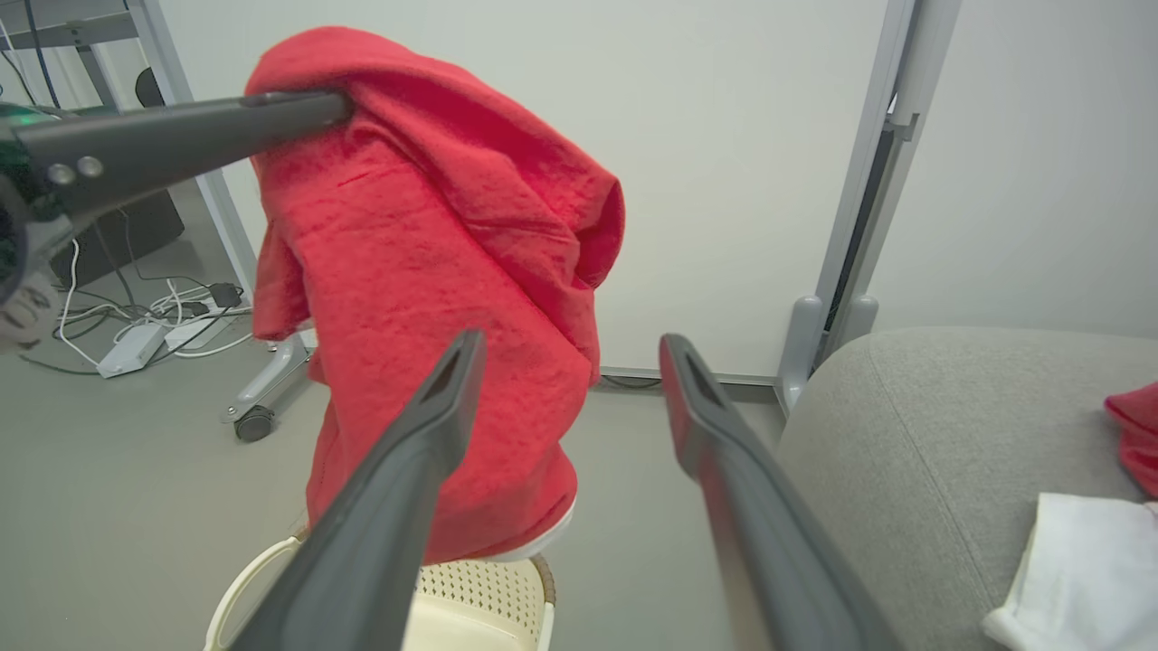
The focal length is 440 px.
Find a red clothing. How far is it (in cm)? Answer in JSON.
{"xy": [444, 213], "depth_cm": 14.3}
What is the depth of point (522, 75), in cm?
56.1
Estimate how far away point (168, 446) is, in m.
0.76
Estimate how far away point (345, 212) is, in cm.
13.4
